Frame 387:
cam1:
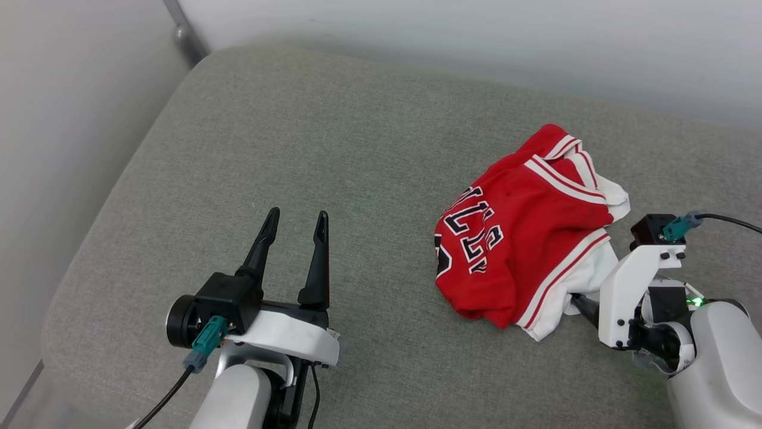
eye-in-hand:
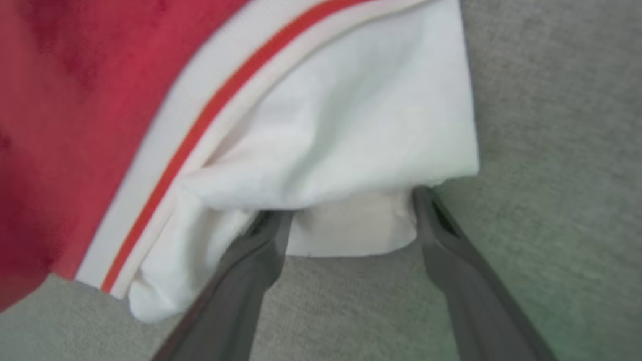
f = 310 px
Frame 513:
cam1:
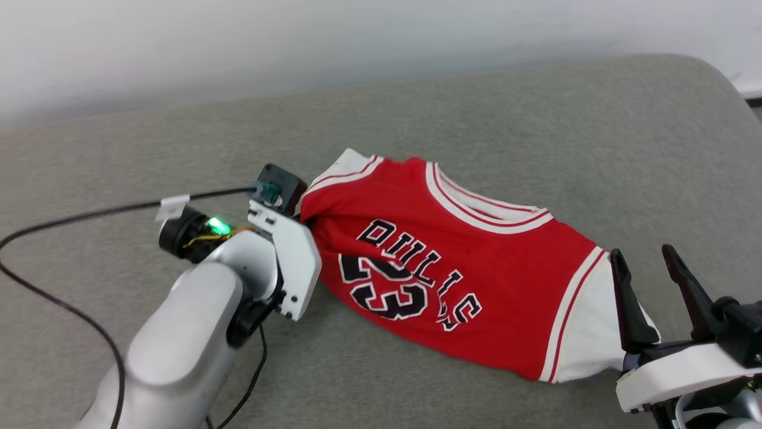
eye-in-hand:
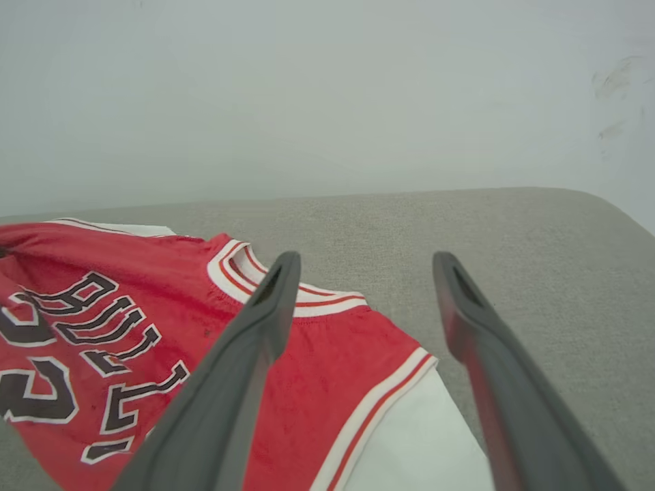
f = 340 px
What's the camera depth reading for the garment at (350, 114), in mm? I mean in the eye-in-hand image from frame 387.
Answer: 75
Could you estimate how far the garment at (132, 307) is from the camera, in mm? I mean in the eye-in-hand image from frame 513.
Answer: 263
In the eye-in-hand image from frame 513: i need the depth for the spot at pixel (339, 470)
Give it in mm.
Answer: 185
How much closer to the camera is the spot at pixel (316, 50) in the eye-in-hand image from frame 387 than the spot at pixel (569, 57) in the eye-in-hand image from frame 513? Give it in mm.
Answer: 405
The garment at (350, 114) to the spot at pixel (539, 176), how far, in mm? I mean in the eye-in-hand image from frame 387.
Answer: 56
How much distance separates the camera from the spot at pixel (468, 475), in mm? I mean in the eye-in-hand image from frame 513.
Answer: 175
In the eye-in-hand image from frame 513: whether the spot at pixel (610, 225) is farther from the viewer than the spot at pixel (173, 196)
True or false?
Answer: False.
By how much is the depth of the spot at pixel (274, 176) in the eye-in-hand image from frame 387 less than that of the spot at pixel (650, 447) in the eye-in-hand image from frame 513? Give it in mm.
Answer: 99
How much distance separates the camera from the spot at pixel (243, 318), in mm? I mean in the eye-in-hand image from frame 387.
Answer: 70
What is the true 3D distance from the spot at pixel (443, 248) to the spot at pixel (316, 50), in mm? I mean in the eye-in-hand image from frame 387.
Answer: 57
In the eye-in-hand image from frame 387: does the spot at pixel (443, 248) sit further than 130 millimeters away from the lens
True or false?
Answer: False.
